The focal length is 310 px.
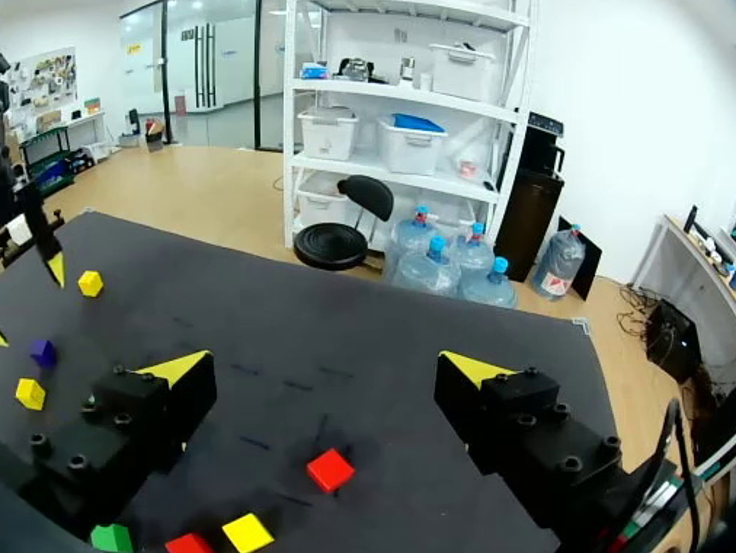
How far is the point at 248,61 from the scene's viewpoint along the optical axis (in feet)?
8.551

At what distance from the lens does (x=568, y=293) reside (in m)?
1.738

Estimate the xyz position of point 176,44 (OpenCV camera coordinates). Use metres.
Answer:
(-2.325, -2.871, 2.437)

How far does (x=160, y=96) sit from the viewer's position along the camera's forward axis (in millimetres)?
2878

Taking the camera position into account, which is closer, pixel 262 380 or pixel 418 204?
pixel 262 380

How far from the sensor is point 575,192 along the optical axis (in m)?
1.611

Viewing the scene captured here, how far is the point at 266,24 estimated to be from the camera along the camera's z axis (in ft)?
7.520

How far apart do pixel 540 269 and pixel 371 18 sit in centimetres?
180.8

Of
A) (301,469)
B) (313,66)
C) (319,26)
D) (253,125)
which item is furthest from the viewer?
(253,125)

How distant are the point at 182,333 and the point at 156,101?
437.0 centimetres

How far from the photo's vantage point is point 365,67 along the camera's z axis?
1.230 meters

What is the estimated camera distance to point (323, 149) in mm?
1444

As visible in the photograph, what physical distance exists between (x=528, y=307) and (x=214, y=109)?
381.8 centimetres

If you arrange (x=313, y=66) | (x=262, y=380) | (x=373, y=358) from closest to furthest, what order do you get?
1. (x=262, y=380)
2. (x=373, y=358)
3. (x=313, y=66)

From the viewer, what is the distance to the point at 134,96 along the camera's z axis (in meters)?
2.864

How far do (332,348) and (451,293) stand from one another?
0.869 metres

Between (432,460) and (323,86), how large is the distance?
1.447 metres

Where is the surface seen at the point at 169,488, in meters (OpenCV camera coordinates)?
(-0.181, 0.213, 0.197)

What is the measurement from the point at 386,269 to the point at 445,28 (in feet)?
4.641

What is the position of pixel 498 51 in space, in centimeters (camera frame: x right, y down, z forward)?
(78.8, -123.8, 128.5)

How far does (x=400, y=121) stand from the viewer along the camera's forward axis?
4.589ft

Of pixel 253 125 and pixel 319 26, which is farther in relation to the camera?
pixel 253 125
